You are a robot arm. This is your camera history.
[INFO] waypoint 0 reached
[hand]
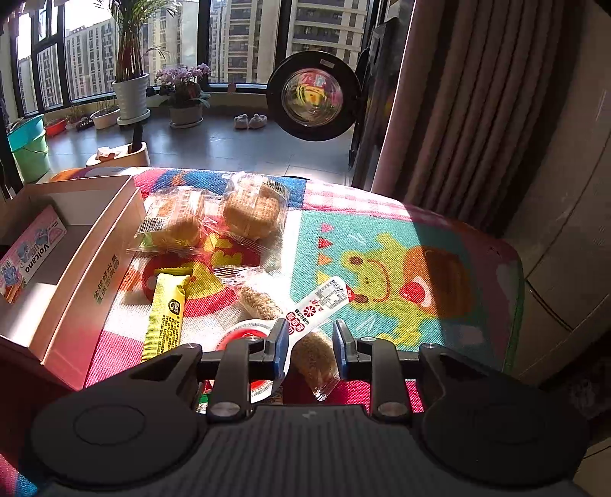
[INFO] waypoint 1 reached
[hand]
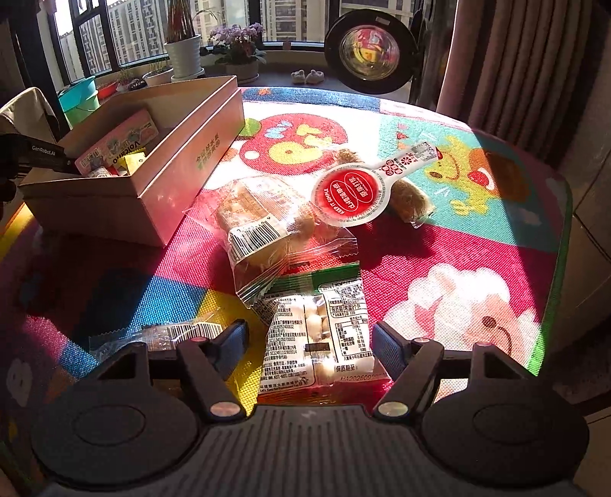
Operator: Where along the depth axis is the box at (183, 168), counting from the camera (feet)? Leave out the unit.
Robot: 0.7
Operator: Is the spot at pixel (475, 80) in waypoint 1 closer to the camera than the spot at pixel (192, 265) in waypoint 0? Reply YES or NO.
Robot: NO
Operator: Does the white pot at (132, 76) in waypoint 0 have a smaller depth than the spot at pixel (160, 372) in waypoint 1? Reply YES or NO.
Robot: NO
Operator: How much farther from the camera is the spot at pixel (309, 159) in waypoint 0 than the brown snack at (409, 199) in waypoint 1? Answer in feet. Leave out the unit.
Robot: 4.7
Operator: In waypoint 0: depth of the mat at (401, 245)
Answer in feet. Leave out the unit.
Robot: 1.0
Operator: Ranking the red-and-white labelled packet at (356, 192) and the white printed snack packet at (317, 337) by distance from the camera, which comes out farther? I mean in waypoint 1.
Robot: red-and-white labelled packet
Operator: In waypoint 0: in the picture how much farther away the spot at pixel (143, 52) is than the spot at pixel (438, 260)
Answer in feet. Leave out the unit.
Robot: 4.4
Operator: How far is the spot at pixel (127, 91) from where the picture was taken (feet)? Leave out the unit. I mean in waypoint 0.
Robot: 5.4
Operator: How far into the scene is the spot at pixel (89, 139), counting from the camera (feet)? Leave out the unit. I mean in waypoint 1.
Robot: 0.8
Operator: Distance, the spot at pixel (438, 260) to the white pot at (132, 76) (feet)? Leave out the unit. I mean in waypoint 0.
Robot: 8.4
